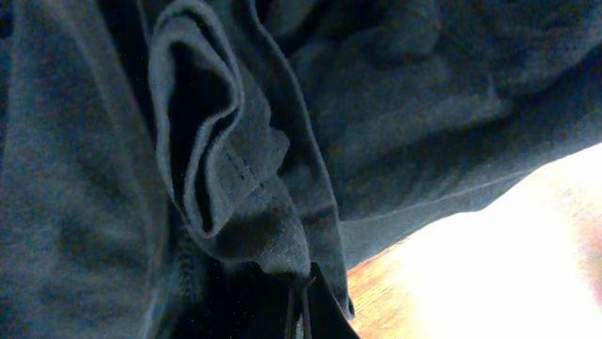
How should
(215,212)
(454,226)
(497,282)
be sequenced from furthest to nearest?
(497,282) > (454,226) > (215,212)

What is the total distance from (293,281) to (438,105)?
6.1 centimetres

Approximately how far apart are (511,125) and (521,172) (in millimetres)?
14

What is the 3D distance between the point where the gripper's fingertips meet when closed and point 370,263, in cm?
9.6

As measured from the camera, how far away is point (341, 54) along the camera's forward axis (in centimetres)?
9.0

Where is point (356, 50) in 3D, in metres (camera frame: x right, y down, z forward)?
(0.016, -0.035, 0.090)

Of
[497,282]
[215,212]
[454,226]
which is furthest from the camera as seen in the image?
[497,282]

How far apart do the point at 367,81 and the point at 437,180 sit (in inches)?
1.37

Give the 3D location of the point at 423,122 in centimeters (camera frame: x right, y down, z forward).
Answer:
(3.4, -1.3, 8.6)

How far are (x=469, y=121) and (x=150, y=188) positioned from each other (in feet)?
0.333

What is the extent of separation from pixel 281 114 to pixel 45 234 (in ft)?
0.276

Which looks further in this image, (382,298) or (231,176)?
(382,298)

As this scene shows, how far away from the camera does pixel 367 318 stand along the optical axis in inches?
7.61

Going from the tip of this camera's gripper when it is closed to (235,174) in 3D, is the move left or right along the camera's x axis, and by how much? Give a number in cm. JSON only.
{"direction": "left", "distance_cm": 1.7}

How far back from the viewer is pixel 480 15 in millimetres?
85

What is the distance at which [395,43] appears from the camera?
88 millimetres

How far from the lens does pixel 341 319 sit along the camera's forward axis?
0.061 meters

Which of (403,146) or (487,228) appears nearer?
(403,146)

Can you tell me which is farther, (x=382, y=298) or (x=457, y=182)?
(x=382, y=298)

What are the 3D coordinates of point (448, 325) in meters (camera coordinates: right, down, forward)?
(0.105, 0.111, 0.216)

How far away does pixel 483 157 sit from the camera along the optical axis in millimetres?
85

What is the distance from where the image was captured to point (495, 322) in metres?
0.230

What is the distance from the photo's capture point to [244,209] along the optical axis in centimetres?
8.6

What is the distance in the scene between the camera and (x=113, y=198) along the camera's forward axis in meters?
0.100

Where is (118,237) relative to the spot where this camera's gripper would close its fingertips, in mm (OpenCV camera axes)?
(-61, -11, 8)

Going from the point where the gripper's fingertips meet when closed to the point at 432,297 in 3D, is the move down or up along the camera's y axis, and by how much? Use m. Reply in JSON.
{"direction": "down", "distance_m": 0.051}

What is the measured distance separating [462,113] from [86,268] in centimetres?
12.9
